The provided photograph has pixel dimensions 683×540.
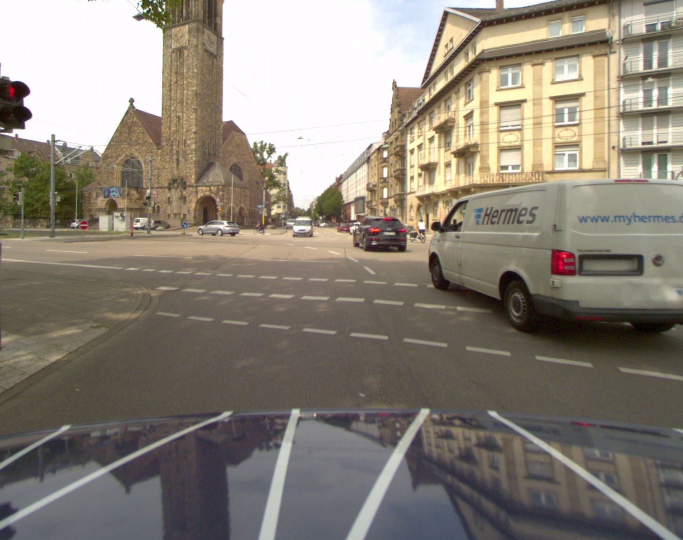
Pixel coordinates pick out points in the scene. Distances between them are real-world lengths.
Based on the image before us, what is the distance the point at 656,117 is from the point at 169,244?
116ft

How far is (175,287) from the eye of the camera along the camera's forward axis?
363 inches

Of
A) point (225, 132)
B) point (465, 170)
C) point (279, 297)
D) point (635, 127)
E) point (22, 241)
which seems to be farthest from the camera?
point (225, 132)

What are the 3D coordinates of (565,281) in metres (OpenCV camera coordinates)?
(2.32, 0.09, 4.43)

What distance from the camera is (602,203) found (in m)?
4.31

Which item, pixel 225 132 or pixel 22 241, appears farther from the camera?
pixel 225 132

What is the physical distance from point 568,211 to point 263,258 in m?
12.2

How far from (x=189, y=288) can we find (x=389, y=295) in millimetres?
4760

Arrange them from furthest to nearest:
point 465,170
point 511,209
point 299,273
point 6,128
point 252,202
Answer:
point 252,202 > point 465,170 > point 299,273 > point 511,209 > point 6,128

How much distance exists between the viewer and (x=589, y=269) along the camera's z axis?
13.9ft

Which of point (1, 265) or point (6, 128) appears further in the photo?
point (1, 265)

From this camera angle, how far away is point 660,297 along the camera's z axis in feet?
13.8

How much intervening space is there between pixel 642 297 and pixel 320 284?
7138 millimetres

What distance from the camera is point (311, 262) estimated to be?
1490cm

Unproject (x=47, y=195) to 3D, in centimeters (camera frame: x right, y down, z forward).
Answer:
(-4871, -1199, 5652)

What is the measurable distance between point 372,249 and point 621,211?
12740 millimetres

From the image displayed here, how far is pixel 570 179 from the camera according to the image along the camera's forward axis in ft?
104

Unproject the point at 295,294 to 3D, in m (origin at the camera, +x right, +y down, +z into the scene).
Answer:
(-1.15, 0.56, 9.09)

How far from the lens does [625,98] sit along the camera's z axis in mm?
30144

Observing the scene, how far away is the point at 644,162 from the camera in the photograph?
30.6m

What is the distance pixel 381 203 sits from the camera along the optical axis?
68.9 m

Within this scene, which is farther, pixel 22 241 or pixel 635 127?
pixel 635 127

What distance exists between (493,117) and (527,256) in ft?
105
